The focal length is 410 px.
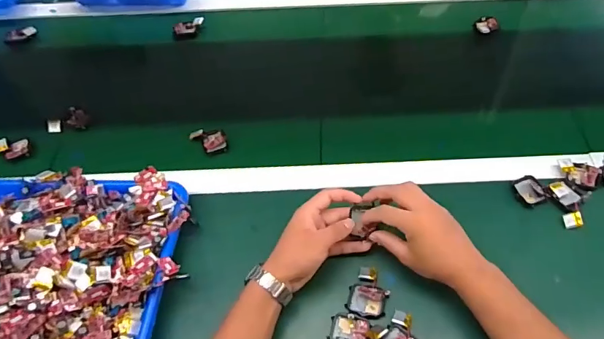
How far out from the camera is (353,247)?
0.506 meters

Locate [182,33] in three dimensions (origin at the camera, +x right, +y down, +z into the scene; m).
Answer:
(-0.215, -0.250, 0.815)

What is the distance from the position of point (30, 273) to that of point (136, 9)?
1.930 feet

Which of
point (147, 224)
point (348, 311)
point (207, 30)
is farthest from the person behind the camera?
point (207, 30)

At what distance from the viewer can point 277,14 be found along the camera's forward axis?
2.733 ft

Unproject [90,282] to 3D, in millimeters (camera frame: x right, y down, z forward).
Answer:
(-234, 129, 501)

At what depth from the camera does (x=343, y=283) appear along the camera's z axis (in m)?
0.499

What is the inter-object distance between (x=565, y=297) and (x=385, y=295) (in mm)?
226

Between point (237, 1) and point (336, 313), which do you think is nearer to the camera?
point (336, 313)

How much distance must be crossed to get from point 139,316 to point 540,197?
1.715 ft

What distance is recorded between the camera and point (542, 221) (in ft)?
1.675

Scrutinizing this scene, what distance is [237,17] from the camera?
0.835 meters

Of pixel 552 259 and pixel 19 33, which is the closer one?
pixel 552 259

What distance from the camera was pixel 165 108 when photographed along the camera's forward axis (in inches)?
30.08

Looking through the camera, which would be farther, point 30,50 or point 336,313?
point 30,50

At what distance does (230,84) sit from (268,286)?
0.471m

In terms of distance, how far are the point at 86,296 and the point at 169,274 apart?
0.278ft

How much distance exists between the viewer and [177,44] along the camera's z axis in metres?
0.770

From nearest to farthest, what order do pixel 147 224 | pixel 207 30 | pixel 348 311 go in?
pixel 348 311 < pixel 147 224 < pixel 207 30

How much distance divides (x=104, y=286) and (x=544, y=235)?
0.539m

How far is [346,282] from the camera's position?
499 millimetres

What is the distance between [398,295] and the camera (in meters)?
0.483

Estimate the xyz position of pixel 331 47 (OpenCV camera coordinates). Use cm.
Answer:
(6.3, -24.7, 84.6)
